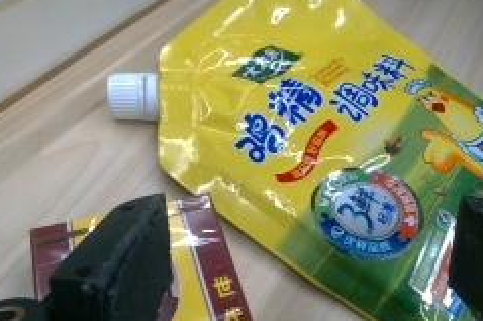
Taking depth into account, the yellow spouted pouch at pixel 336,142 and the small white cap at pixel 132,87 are 4 inches apart.
